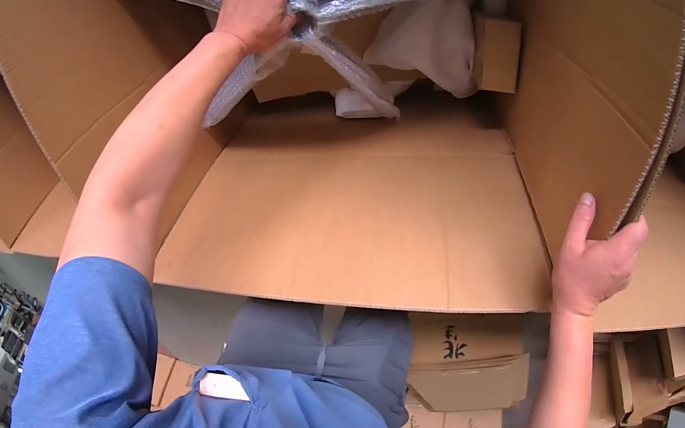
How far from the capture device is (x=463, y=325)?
58.99 inches

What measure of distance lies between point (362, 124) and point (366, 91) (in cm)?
18.0

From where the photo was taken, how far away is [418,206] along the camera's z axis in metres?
0.54

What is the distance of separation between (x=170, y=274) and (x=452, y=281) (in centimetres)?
43.5

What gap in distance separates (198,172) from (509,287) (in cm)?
62.4

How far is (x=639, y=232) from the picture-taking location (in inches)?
9.06

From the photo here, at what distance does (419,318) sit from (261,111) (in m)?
1.24

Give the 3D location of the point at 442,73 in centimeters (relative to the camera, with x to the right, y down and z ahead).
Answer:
(20.7, -29.6, 62.6)

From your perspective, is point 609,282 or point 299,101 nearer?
point 609,282

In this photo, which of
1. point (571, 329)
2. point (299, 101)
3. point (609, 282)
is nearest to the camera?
point (609, 282)

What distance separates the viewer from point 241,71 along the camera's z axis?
1.633 ft

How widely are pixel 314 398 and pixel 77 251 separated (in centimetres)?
27.0

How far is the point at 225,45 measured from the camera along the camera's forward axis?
1.119 ft

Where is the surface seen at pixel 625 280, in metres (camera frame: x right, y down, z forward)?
(0.304, 0.060, 0.253)

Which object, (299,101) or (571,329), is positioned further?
(299,101)

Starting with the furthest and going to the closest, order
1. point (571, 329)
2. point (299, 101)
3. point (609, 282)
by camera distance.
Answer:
point (299, 101), point (571, 329), point (609, 282)

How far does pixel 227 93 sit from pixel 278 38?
21.0 cm

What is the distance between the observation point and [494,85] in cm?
53.6

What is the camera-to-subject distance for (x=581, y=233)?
0.28 meters

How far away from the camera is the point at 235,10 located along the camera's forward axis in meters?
0.34

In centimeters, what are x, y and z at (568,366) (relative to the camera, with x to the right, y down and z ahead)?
(24.5, 15.4, 26.7)

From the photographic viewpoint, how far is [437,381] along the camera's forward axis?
4.374 ft
